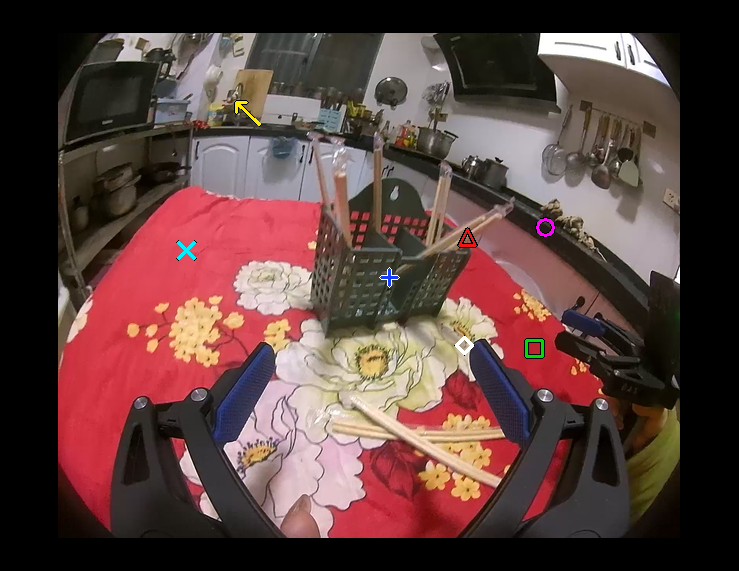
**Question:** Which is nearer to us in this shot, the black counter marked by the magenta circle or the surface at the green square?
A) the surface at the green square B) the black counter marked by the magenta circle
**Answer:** A)

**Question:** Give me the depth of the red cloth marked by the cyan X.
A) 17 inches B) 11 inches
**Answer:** B)

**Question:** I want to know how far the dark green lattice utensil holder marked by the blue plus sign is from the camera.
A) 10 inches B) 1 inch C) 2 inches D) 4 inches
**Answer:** A)

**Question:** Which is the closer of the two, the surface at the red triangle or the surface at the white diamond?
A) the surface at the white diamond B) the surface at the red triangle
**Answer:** B)

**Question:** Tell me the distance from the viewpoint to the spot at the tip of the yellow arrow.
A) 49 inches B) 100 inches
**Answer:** A)

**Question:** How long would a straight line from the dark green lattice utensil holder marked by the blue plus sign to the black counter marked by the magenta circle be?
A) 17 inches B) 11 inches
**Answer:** A)

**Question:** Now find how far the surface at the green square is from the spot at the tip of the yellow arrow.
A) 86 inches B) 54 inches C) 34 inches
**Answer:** A)

